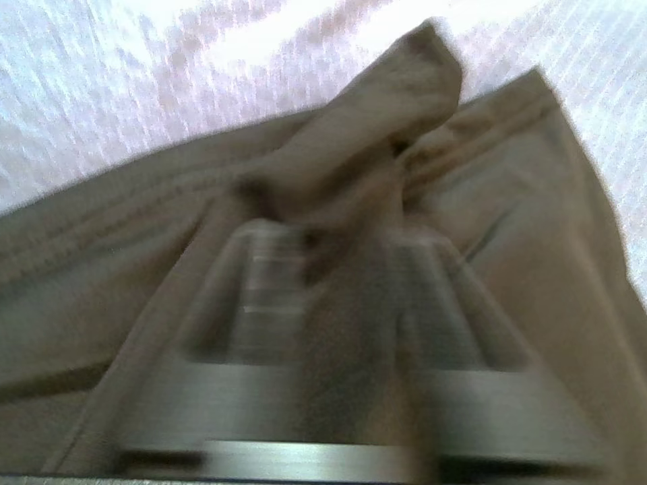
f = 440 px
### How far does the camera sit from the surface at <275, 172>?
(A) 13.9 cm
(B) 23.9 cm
A

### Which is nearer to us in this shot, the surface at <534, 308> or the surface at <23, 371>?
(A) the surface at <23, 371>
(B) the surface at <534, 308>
A

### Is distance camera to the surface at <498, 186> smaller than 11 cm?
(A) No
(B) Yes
A

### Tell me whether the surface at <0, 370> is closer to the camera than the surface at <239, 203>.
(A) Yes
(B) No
A

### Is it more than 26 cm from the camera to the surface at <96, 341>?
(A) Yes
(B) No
B

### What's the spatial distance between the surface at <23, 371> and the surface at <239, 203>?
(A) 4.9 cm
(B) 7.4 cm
B

